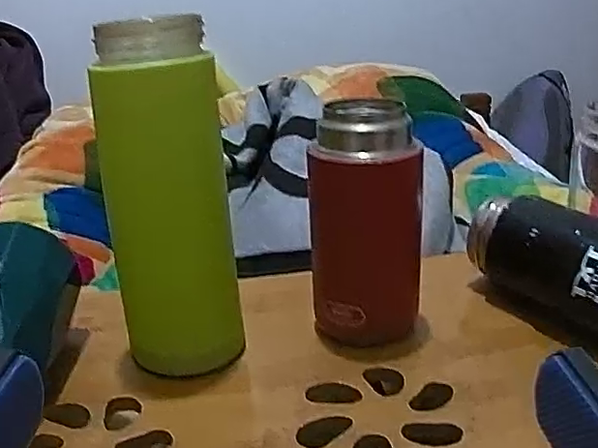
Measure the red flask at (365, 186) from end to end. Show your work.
True span ≈ 12.8 cm
Endpoints: (365, 101), (365, 345)
Span in the image = 345 - 101 = 244 px
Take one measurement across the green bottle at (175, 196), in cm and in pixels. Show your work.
True span ≈ 5.9 cm
Endpoints: (105, 204), (226, 191)
Span in the image = √((226 - 105)² + (204 - 191)²) = 122 px
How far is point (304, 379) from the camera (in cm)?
29.0
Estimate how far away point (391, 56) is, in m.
1.851
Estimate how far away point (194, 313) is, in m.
0.286
